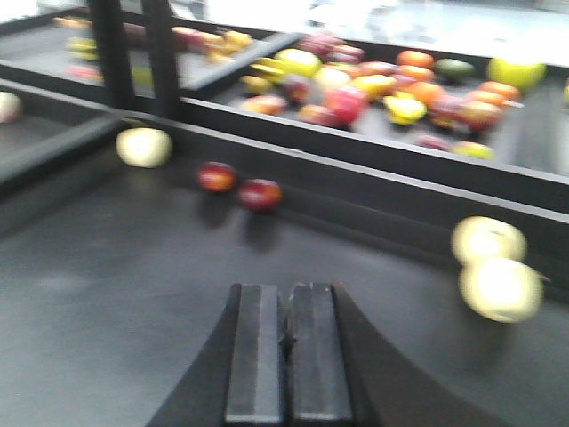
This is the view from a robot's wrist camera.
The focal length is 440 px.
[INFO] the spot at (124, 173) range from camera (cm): 90.0
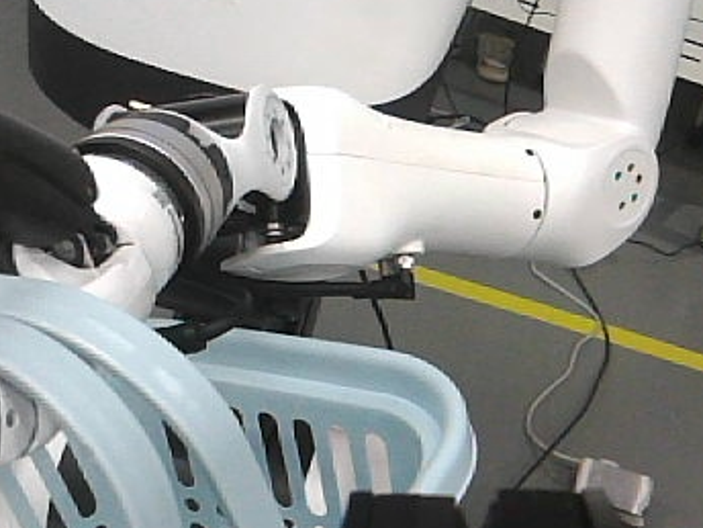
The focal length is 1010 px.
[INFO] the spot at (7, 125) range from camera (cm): 28.3
